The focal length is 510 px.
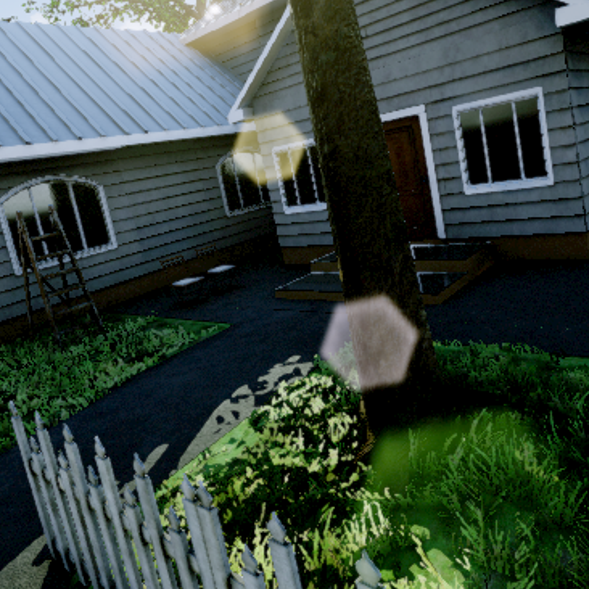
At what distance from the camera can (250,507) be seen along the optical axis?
146 inches

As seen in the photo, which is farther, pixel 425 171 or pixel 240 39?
pixel 240 39

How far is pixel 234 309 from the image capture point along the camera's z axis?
862cm

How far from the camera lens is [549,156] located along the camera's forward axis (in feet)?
23.0

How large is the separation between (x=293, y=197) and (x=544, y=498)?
27.0ft

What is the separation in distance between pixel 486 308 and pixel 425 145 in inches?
127

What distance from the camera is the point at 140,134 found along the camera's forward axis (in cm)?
1044

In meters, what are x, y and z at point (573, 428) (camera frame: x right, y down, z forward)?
(1.93, 0.90, 3.62)

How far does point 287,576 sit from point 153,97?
11.6 m

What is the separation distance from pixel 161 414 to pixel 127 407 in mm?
563

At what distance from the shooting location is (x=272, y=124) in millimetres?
10162

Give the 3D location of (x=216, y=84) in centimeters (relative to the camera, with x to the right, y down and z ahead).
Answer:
(-211, -574, 1346)

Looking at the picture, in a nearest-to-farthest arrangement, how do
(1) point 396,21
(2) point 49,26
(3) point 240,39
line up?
(1) point 396,21 < (2) point 49,26 < (3) point 240,39

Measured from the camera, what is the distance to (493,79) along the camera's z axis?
23.4 ft

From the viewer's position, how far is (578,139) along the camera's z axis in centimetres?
678

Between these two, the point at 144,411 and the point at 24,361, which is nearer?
the point at 144,411

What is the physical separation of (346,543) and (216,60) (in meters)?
14.4

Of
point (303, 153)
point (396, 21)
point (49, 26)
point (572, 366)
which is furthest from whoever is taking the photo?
point (49, 26)

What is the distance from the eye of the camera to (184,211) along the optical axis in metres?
11.9

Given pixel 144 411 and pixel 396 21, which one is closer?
pixel 144 411

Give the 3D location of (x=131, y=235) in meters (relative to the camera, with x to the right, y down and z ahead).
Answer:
(-3.44, -1.30, 10.94)

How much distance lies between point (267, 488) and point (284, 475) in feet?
0.52

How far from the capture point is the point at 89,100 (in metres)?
10.6
